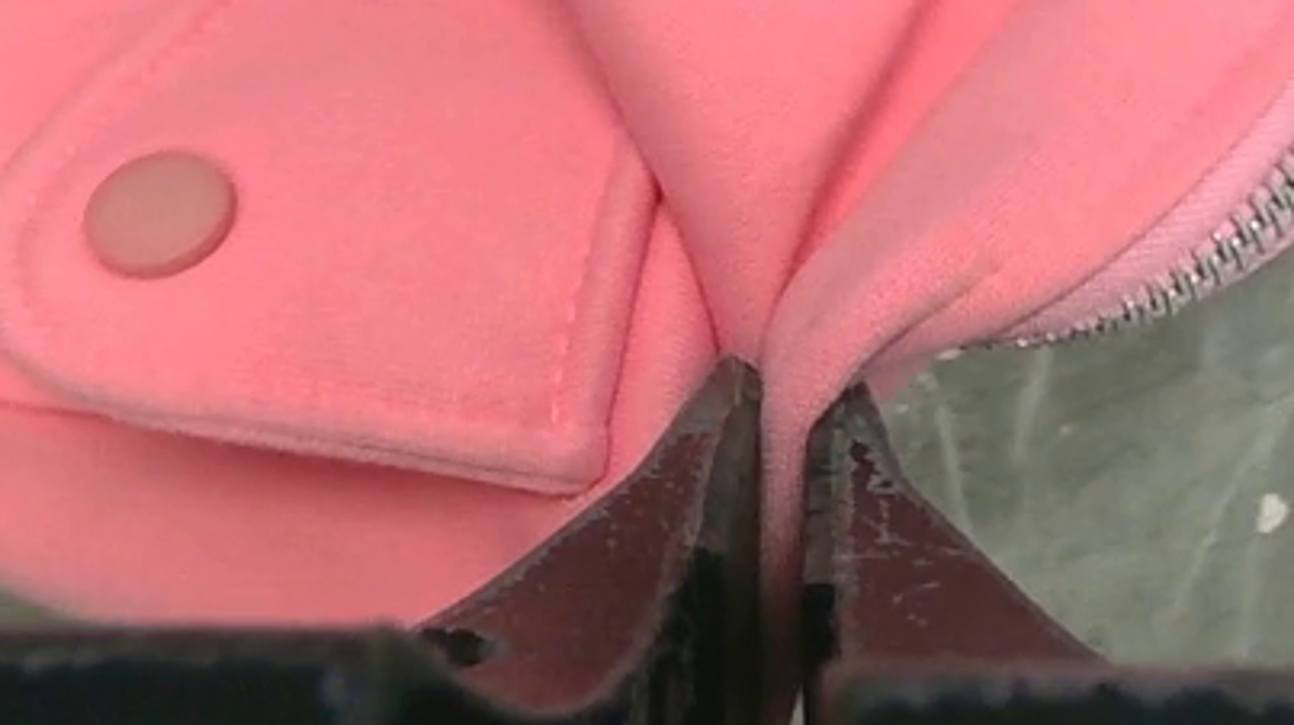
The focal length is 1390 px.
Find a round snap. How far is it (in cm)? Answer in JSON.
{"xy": [162, 213], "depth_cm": 18.8}
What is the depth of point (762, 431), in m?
0.125
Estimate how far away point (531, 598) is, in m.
0.086
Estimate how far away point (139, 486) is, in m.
0.190
